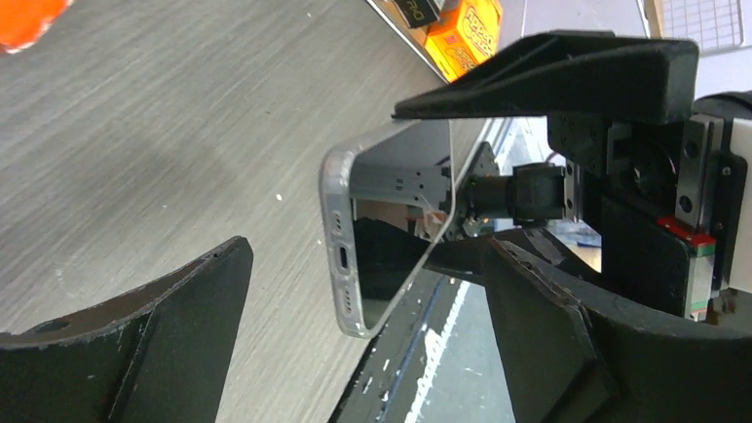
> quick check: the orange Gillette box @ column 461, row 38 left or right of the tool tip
right
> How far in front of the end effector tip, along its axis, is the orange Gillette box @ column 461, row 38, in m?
0.397
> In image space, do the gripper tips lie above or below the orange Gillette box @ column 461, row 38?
below
